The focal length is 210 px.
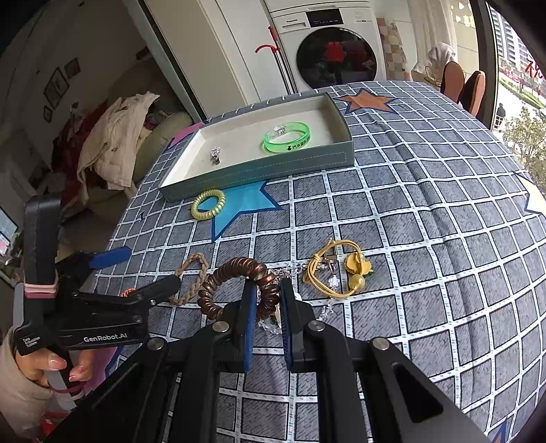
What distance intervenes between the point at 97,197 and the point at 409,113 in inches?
61.52

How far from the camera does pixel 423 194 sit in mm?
191

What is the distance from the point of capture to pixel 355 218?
20.1 centimetres

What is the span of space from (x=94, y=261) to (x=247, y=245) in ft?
0.56

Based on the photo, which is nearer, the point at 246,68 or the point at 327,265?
the point at 327,265

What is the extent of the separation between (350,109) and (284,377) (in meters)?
0.42

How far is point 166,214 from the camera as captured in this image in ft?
1.01

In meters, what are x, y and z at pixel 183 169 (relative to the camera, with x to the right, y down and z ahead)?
(-0.166, -0.100, 0.367)

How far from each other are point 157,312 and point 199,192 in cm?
18.1

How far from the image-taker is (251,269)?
0.12m

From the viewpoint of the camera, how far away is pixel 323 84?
1.10 meters

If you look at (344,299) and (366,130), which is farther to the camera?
(366,130)

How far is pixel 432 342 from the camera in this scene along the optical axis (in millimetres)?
107

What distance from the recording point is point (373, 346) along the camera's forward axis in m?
0.06

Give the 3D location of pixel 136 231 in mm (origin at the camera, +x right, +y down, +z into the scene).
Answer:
(-240, 14, 320)

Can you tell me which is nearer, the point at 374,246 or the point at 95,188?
the point at 374,246

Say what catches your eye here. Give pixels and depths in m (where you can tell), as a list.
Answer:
- yellow cord bracelet (337, 272)
- brown spiral hair tie (234, 283)
- checked cloth (427, 238): 0.160 m
- clear crystal chain (327, 307)

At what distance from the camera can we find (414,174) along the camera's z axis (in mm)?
211
